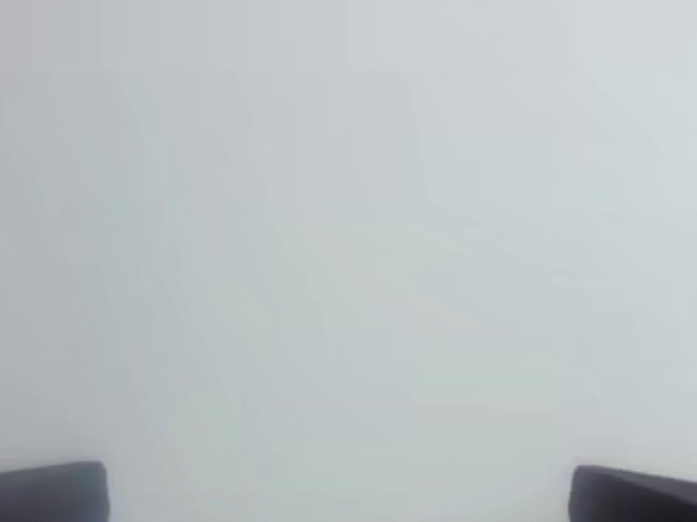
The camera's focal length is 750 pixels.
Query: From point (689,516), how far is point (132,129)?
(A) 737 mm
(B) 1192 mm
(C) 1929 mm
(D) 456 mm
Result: (A)
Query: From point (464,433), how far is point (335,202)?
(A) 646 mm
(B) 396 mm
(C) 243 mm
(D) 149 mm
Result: (C)
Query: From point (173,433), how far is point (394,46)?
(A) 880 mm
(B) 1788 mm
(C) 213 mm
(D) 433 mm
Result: (D)
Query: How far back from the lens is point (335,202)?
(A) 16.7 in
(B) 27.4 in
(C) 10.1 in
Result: (B)
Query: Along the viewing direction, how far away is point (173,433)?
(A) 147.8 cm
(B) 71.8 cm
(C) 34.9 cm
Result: (B)
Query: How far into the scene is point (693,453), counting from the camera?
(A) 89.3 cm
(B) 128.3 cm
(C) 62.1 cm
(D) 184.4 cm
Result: (C)
